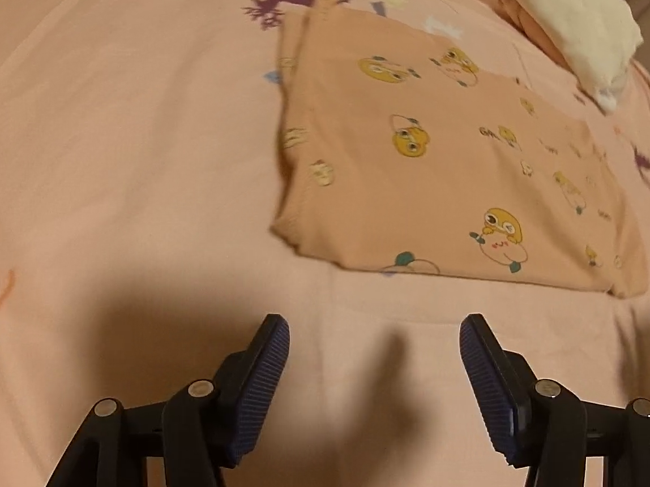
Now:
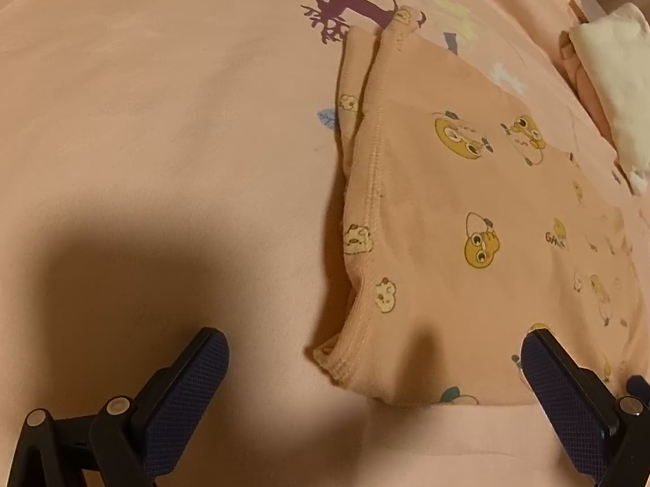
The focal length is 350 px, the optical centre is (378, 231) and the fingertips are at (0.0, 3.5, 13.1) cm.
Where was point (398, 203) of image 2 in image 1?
[328, 114]
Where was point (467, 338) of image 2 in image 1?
[412, 213]
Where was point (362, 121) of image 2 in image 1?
[296, 70]
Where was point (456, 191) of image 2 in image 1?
[379, 103]
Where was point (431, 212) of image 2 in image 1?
[357, 118]
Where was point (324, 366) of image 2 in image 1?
[280, 230]
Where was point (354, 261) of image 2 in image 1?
[292, 150]
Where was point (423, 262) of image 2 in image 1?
[355, 153]
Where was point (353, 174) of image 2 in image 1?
[289, 102]
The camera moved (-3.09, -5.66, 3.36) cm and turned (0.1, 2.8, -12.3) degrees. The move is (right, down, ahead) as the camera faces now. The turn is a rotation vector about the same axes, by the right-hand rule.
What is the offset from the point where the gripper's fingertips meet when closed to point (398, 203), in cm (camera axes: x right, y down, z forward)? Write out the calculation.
In image 1: (328, 114)
Lens distortion: too large to triangulate
Estimated depth ~ 14.6 cm
Right of the camera = (x - centre x) * depth / focal length = (398 - 378) * 14.6 / 350 = 0.8 cm
Down from the camera = (y - centre y) * depth / focal length = (203 - 231) * 14.6 / 350 = -1.2 cm
From the fingertips = (right, down, depth) - fingertips = (0.8, -1.2, 14.6) - (0.0, 3.5, 13.1) = (0.8, -4.7, 1.5) cm
Between the fingers? no
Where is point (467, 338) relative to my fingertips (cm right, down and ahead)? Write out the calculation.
In image 1: (412, 213)
Lens distortion: small
Corrected for the turn = (412, 213) rotated by (-0.1, -2.8, 12.3) degrees = (398, 219)
Shift in y = 219 - 338 = -119 px
Pixels from centre = 219 - 231 = -12 px
Depth = (focal length * move down - pixels from centre * move ahead) / shift = (350 * (-5.66) - (-12) * 3.36) / (-119) = (-1981 - (-40.32)) / (-119) = -1940.68 / (-119) = 16.3 cm
Right of the camera ~ 4.4 cm
Down from the camera ~ 5.3 cm
From the fingertips = (right, down, depth) - fingertips = (4.4, 5.3, 16.3) - (0.0, 3.5, 13.1) = (4.4, 1.8, 3.2) cm
Between the fingers? no
